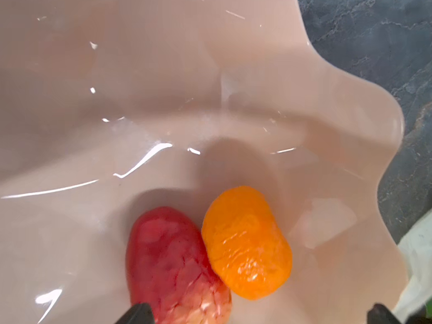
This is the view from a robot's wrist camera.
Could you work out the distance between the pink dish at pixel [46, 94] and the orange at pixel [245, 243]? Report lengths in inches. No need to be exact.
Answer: 4
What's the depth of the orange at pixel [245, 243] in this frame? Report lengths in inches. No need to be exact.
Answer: 6
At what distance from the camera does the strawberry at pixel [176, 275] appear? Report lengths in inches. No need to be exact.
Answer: 6
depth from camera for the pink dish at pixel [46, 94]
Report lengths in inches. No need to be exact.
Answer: 5
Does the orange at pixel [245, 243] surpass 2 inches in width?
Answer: No.
